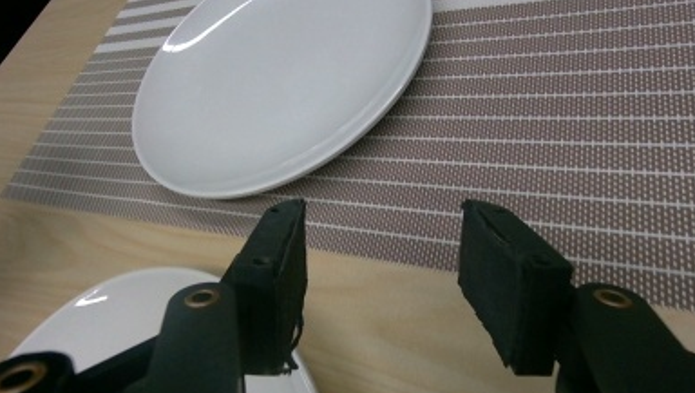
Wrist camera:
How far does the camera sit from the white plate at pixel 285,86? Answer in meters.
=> approx. 0.244 meters
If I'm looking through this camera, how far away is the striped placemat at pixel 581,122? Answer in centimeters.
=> approx. 16.6 centimeters
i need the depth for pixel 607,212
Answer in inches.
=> approx. 5.8 inches
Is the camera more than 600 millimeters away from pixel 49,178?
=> no
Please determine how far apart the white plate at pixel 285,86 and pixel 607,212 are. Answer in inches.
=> approx. 7.2 inches
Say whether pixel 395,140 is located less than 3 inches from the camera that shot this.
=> no
